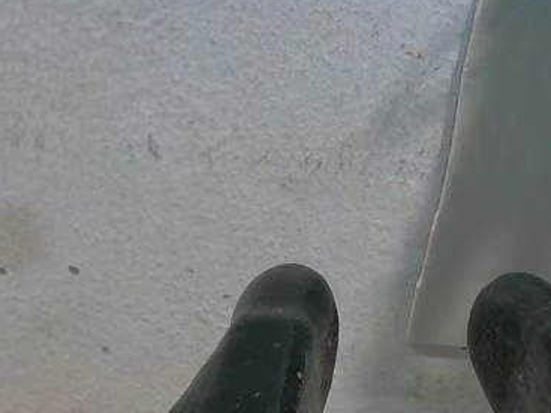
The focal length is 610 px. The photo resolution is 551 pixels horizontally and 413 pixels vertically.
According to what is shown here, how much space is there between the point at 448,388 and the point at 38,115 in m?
0.171

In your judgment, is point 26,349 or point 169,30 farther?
point 26,349

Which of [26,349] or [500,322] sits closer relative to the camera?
[500,322]

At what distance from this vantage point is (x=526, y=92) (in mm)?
186

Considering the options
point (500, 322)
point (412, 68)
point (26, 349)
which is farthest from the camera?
point (26, 349)

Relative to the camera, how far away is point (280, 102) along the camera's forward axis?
191 mm

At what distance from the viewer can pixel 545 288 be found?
86mm

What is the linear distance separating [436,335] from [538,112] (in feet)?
0.289

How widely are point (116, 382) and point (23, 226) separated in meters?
0.065

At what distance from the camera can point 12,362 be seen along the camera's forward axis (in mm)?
232

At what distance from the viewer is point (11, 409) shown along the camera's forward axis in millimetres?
239

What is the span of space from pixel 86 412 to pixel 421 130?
16.2 centimetres

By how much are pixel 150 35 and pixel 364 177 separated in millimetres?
77

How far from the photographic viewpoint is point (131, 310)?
8.68 inches

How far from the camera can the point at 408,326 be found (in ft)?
0.717

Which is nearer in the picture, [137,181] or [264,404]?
[264,404]

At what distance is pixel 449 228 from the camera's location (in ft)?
0.670

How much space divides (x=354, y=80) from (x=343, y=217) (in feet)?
0.148

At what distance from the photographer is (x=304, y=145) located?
0.642ft

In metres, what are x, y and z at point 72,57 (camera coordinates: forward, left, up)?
(0.190, 0.058, 0.043)

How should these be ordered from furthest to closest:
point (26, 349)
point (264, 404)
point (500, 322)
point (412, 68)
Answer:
point (26, 349) > point (412, 68) > point (500, 322) > point (264, 404)

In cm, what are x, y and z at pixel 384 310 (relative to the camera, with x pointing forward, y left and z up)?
(21.7, -4.0, -3.8)

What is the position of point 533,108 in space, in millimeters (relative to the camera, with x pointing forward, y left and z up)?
(187, -82, 32)
